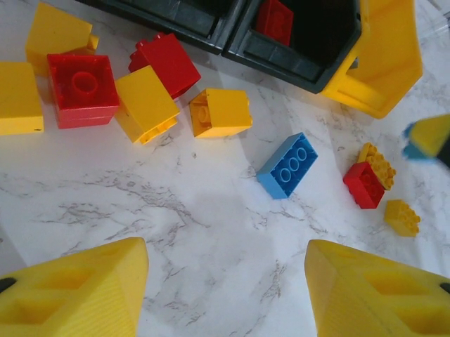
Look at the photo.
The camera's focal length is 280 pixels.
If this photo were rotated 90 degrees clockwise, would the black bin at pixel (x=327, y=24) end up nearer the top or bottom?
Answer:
bottom
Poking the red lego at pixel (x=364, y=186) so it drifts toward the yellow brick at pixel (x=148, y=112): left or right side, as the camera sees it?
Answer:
right
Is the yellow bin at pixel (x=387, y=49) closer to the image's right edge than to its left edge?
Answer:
yes
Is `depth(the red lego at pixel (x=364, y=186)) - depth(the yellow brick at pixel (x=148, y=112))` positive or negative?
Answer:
positive
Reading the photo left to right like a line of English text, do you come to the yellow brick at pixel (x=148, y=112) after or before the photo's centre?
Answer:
before
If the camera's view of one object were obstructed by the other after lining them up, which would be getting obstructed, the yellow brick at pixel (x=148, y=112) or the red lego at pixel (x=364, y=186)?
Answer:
the red lego
